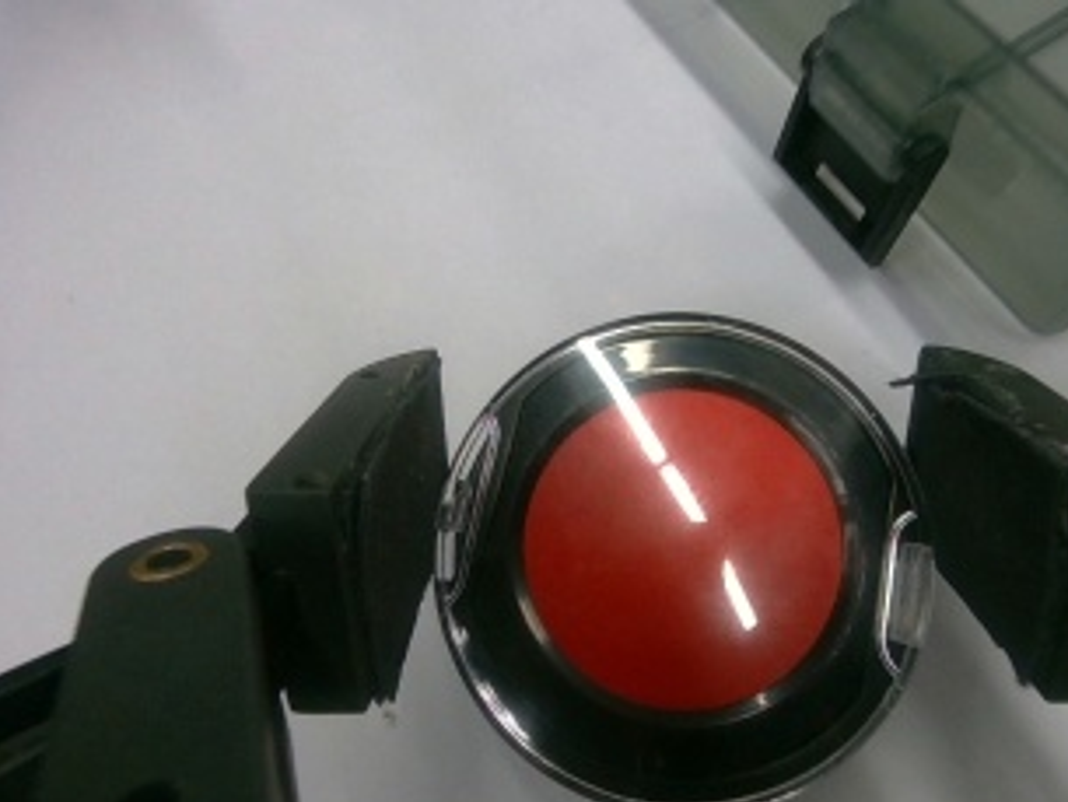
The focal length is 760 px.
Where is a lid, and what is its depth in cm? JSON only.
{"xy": [688, 562], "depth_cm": 8.3}
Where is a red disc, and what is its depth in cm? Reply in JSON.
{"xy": [681, 516], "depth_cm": 8.4}
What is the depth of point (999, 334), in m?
0.12
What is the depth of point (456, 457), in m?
0.09
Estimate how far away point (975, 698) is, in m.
0.10
